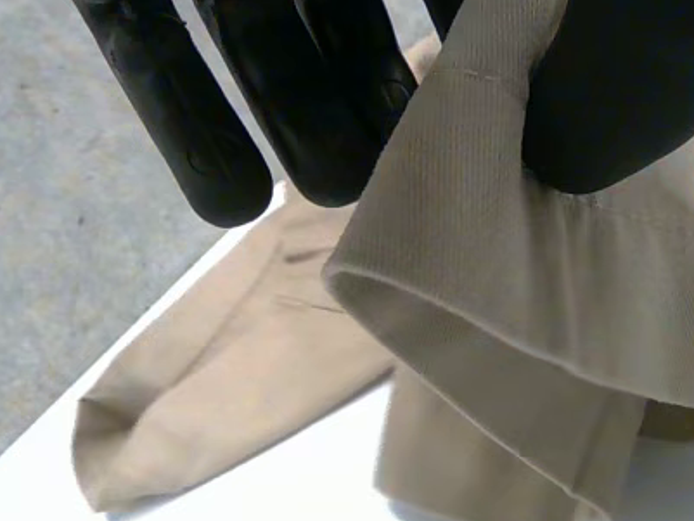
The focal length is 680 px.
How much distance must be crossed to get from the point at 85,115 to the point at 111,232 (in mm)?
106

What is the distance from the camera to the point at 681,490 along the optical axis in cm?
17.1

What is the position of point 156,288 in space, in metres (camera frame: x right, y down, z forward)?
(-0.176, 0.025, 0.654)

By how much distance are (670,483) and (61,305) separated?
56.6 cm

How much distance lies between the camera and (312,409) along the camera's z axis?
0.315m

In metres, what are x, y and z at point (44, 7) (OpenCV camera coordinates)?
(-0.254, -0.213, 0.580)

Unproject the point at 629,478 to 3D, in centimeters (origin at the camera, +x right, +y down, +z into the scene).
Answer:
(7.7, 6.0, 18.3)

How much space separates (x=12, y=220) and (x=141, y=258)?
0.109m

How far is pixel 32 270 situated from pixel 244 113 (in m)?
0.231

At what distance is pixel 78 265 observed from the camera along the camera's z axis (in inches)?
24.72

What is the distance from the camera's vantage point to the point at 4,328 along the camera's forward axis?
2.022ft

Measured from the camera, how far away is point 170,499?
35.0cm

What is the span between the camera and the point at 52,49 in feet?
1.930

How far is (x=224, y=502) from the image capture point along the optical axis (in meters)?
0.313

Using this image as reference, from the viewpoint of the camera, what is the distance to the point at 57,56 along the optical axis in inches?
23.23

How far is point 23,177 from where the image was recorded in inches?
23.58

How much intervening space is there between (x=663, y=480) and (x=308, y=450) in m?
0.158
